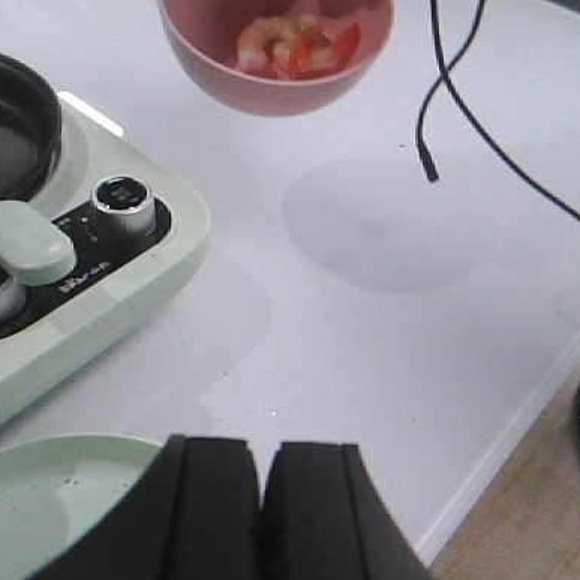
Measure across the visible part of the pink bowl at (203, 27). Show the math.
True span: about 11.1 cm
Opposite edges: (177, 56), (376, 56)
Span in pixels = 376 - 177 = 199 px
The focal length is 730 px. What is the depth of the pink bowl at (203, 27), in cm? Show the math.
Distance = focal length * true span / span in pixels = 730 * 11.1 / 199 = 40.7 cm
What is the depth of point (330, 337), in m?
0.439
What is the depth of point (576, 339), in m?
0.455
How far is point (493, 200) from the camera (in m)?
0.534
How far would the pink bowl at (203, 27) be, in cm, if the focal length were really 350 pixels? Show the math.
Distance = focal length * true span / span in pixels = 350 * 11.1 / 199 = 19.5 cm
